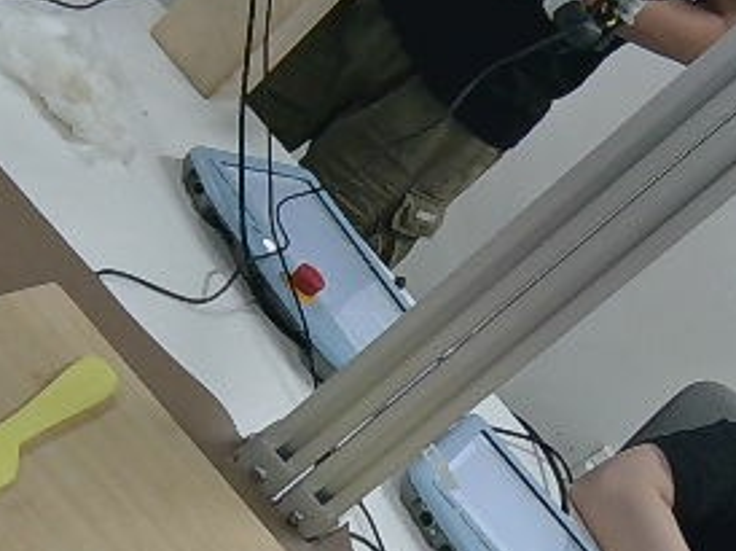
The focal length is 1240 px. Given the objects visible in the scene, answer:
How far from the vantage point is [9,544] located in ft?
1.659

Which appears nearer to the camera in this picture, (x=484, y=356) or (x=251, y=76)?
(x=484, y=356)

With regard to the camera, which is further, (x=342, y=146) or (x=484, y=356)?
(x=342, y=146)

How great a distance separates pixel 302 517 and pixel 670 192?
0.265 meters

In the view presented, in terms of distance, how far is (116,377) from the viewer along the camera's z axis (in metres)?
0.628

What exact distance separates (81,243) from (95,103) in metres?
0.166

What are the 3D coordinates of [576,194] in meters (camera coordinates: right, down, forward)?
(0.103, -0.040, 0.612)

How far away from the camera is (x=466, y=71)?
5.335 feet

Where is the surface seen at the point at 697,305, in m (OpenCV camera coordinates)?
(0.677, 0.059, 2.515)

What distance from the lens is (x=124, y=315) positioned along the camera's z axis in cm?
71.7

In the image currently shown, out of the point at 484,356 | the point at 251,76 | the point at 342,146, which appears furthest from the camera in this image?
the point at 342,146

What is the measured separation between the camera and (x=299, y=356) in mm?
1092

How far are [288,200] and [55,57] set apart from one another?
26.1 centimetres

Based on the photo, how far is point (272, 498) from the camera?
683 millimetres

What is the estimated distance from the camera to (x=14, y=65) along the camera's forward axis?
1.058 meters

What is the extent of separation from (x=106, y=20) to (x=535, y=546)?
665mm

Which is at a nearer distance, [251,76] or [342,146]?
[251,76]

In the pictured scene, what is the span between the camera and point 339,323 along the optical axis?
3.698 ft

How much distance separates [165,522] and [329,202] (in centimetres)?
74.8

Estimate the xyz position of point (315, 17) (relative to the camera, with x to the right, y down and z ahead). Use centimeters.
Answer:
(-5.4, -27.4, 137.4)

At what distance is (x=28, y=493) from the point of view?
53.3cm

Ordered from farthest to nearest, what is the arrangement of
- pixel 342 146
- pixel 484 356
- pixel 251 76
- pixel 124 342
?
pixel 342 146 > pixel 251 76 > pixel 124 342 > pixel 484 356

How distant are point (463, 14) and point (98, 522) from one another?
116.6 centimetres
